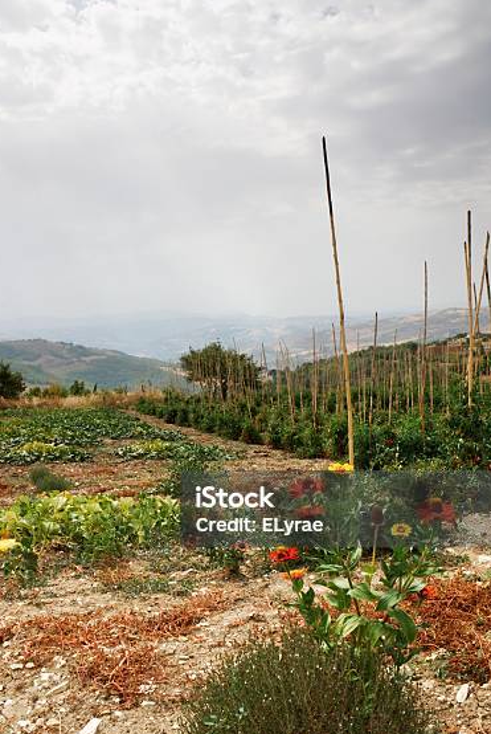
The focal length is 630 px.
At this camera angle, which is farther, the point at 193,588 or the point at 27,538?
the point at 27,538

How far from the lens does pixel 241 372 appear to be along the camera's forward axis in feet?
55.4

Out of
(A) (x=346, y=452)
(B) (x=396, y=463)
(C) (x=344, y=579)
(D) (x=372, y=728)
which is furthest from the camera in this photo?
(A) (x=346, y=452)

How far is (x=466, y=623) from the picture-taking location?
281 cm

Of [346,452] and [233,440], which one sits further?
[233,440]

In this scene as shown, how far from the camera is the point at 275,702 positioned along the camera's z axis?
1.80 meters

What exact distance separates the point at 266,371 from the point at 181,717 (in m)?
15.1

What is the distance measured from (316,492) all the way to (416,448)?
2.93 meters

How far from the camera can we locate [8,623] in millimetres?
3260

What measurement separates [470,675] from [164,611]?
1.53 meters

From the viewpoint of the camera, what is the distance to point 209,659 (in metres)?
2.72

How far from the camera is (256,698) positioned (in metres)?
1.85

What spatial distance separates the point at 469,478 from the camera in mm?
5324

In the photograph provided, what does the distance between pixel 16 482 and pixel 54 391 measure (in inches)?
671

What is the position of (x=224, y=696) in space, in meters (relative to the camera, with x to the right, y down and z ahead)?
(-0.06, 1.00, 1.91)

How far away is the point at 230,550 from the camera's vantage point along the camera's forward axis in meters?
4.12

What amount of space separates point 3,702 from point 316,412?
10.1 metres

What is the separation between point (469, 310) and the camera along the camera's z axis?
7037 mm

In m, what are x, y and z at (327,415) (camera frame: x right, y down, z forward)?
(1.50, 0.89, 11.62)

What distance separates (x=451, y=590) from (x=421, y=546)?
776mm

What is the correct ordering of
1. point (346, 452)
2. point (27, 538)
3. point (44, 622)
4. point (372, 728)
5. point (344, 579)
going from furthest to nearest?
point (346, 452), point (27, 538), point (44, 622), point (344, 579), point (372, 728)

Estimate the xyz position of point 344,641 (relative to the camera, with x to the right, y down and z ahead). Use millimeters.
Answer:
(320, 888, 2042)

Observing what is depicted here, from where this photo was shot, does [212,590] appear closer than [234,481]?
Yes
